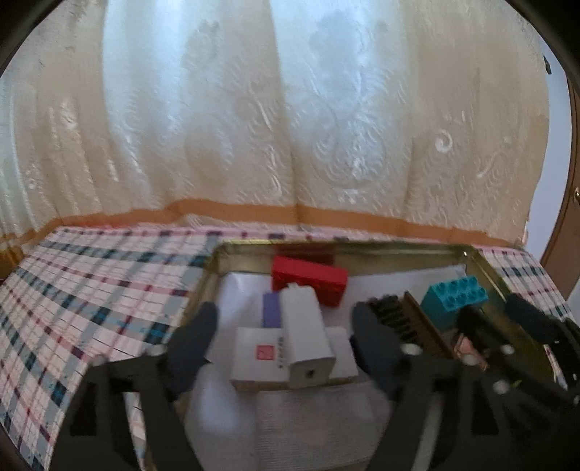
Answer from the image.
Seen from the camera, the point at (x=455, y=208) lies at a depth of 254 millimeters.
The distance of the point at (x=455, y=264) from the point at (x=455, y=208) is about 102 millimeters.
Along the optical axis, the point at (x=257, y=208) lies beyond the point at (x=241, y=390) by 174 millimeters.
